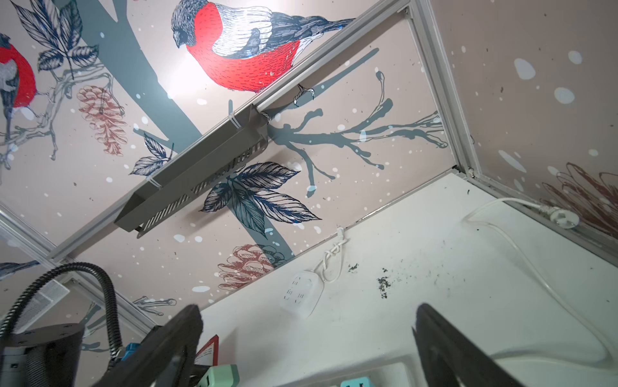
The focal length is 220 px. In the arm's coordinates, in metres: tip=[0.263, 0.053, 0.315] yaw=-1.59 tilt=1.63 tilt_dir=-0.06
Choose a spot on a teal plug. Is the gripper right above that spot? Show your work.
Teal plug: pixel (222, 375)
Where the gripper would land: below the picture
Offset right in the picture ≈ -0.241 m
Offset up in the picture ≈ 0.123 m
Picture right, in the arm's axes = (cos(yaw), sin(yaw)) = (cos(-1.59), sin(-1.59)) = (-0.019, -1.000)
Picture up, in the arm's axes = (-sin(yaw), cos(yaw)) = (1.000, -0.019)
Move = offset right * picture right + offset up * picture up = -0.241 * (-0.019, -1.000) + 0.123 * (1.000, -0.019) = (0.128, 0.239) m
Goal = tip + move = (0.263, 0.053) + (0.128, 0.239) = (0.391, 0.292) m
Length of the move = sqrt(0.128^2 + 0.239^2) = 0.271 m
Lined up (within 0.02 m)? 0.271 >= 0.02, so no
